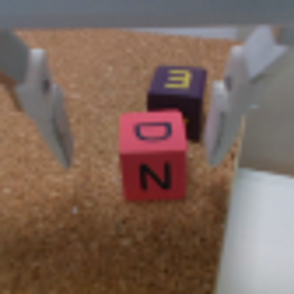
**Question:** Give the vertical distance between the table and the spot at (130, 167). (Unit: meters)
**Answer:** ~0.028 m

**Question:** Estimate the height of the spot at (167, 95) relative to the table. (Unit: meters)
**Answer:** ~0.034 m

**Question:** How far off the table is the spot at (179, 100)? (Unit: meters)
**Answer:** ~0.031 m

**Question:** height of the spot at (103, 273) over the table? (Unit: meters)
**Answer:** ~0.000 m

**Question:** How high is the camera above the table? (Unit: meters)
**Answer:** ~0.154 m

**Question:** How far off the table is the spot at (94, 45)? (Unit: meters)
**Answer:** ~0.000 m

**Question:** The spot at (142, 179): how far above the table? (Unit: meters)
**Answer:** ~0.018 m

